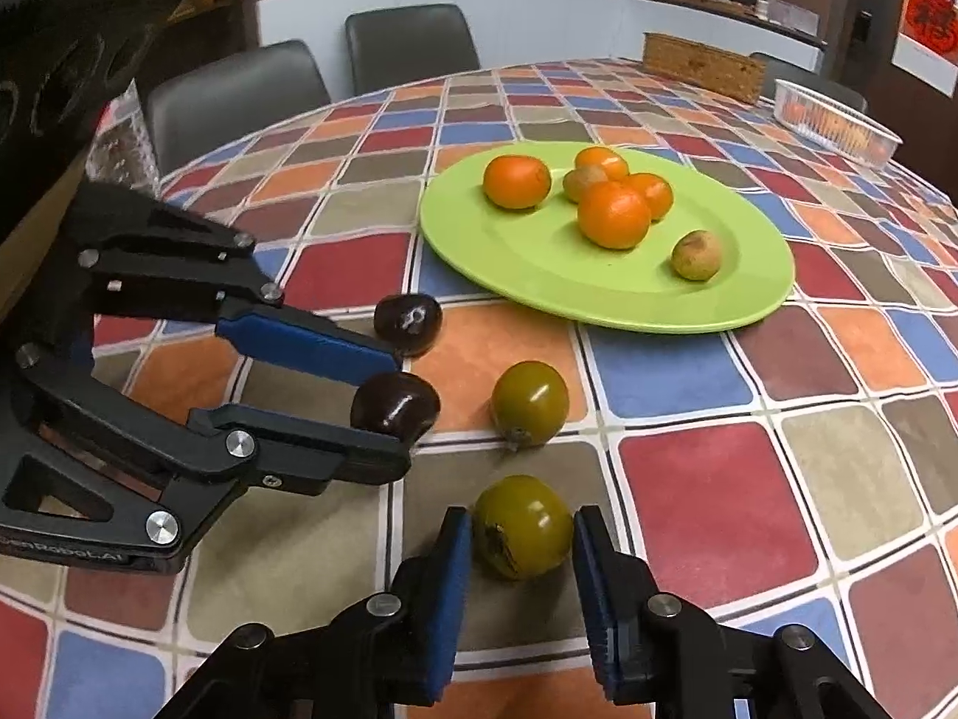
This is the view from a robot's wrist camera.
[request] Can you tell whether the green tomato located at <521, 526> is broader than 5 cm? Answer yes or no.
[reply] no
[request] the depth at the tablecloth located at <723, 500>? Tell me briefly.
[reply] Measured from the camera, the tablecloth located at <723, 500> is 14.8 cm away.
